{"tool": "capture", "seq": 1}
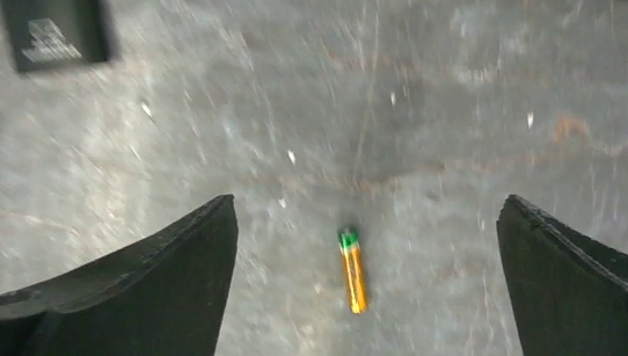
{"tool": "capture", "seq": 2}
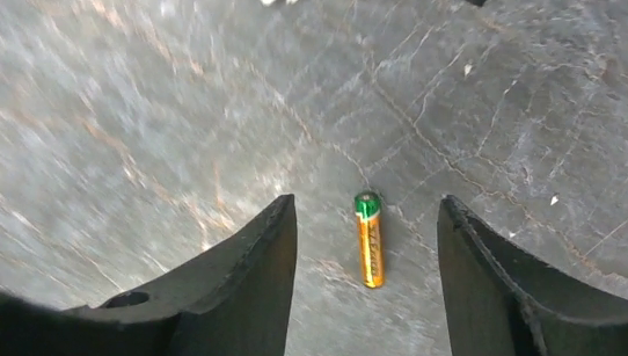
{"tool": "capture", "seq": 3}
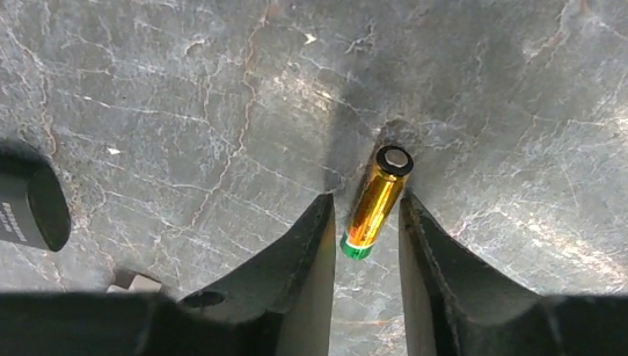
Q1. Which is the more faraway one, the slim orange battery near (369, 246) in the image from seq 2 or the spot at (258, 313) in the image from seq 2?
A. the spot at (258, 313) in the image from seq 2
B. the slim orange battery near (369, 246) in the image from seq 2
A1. B. the slim orange battery near (369, 246) in the image from seq 2

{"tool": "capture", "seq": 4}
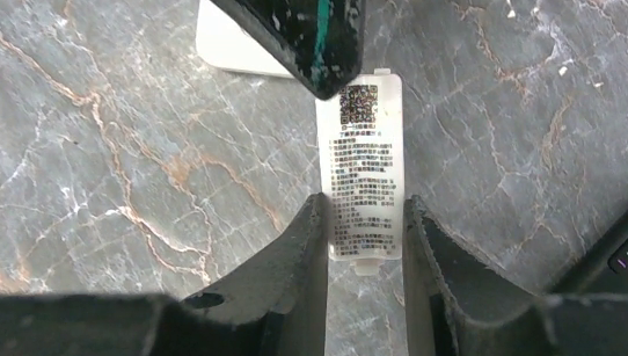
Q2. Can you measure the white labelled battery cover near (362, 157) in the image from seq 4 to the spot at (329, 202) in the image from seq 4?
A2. 1.6 cm

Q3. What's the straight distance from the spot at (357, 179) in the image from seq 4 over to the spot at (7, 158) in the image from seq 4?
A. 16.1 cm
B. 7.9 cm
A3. A. 16.1 cm

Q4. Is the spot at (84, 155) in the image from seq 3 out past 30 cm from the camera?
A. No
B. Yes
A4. A. No

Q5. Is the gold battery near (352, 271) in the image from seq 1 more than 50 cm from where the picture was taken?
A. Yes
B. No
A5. B. No

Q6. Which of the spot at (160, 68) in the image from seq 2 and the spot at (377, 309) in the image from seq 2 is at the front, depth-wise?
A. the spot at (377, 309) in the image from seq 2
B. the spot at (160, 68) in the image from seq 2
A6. B. the spot at (160, 68) in the image from seq 2

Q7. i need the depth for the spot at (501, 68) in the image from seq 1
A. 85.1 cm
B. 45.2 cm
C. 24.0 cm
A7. C. 24.0 cm

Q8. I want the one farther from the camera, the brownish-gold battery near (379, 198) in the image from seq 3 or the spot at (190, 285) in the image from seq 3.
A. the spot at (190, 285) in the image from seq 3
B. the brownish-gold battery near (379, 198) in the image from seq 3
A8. A. the spot at (190, 285) in the image from seq 3

